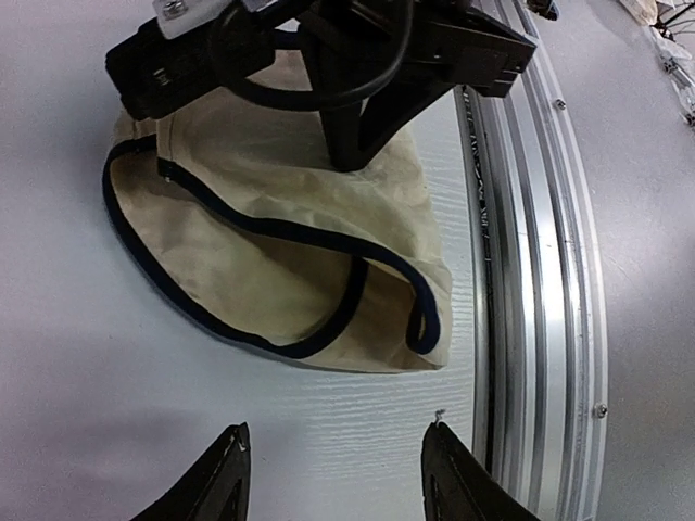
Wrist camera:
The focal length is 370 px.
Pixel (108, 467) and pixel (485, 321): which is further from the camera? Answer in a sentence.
In terms of distance to the camera, between pixel (108, 467) and pixel (485, 321) the larger belongs to pixel (485, 321).

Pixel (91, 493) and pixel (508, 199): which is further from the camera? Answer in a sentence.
In terms of distance to the camera, between pixel (91, 493) and pixel (508, 199) the larger belongs to pixel (508, 199).

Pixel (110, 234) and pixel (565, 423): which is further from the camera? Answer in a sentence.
In terms of distance to the camera, between pixel (110, 234) and pixel (565, 423) the larger belongs to pixel (565, 423).

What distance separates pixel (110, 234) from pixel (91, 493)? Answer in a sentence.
The estimated distance from pixel (91, 493) to pixel (110, 234) is 130 millimetres.

